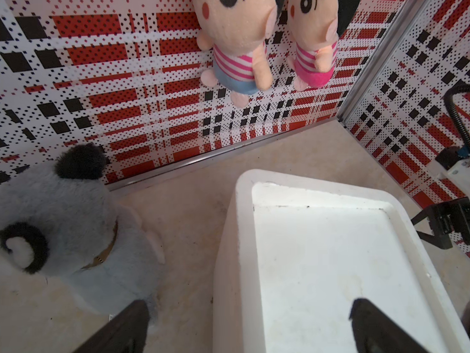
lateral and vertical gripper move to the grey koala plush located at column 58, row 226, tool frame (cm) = left by 18.2, then down by 3.3
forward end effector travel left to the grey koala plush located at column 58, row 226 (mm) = 105
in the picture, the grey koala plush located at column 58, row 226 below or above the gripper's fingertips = above
